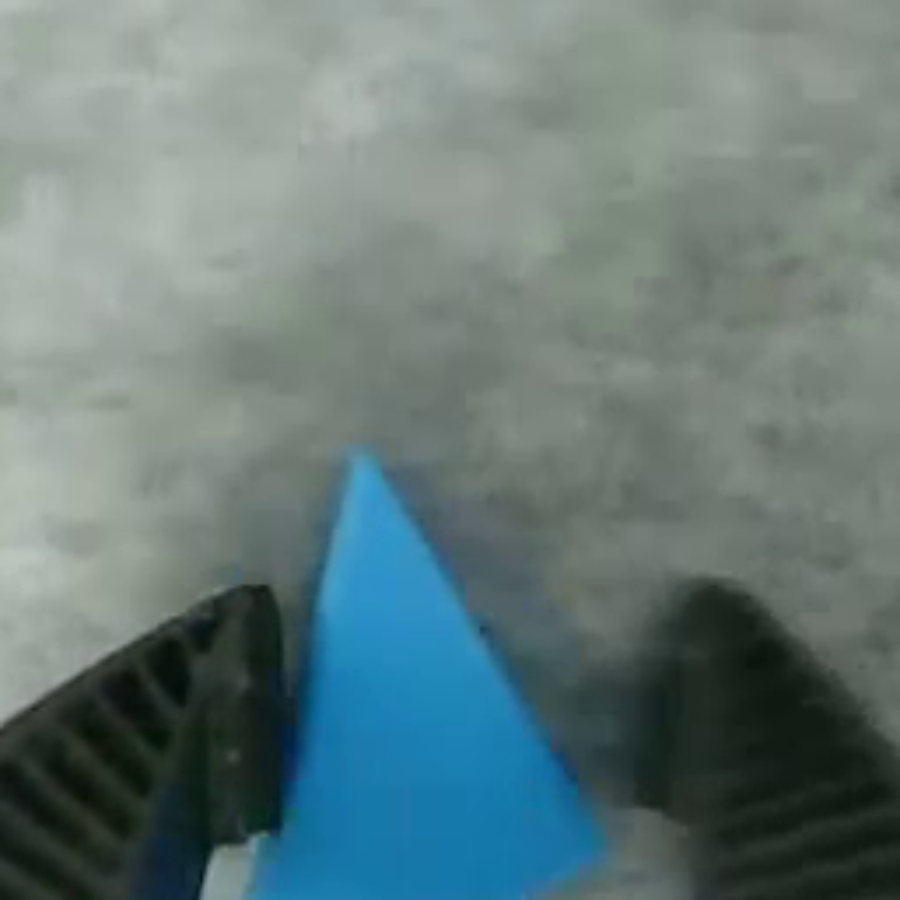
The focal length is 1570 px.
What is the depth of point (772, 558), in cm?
12.2
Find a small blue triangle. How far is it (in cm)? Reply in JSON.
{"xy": [404, 779], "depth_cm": 11.5}
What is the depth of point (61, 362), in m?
0.124
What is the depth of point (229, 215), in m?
0.124
